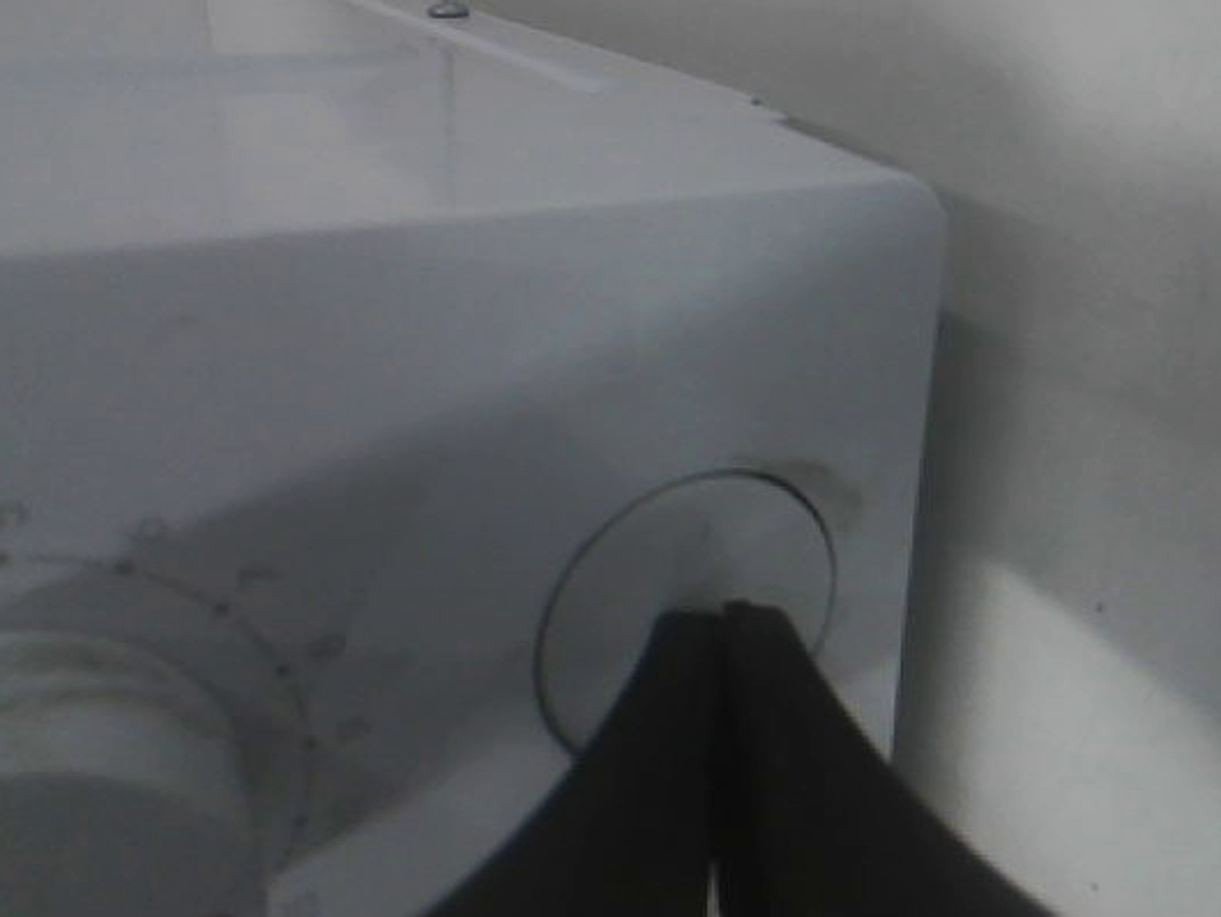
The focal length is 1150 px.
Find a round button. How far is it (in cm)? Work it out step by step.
Location: (620, 600)
Edges: (532, 658), (827, 527)
Span in the image = √((827 - 532)² + (658 - 527)²) = 323 px
Real span ≈ 3.5 cm
Distance = focal length × real span / span in the image = 1150 × 3.5 / 323 = 12.5 cm
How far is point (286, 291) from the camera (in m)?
0.09
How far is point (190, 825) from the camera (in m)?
0.09
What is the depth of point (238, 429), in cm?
9.3
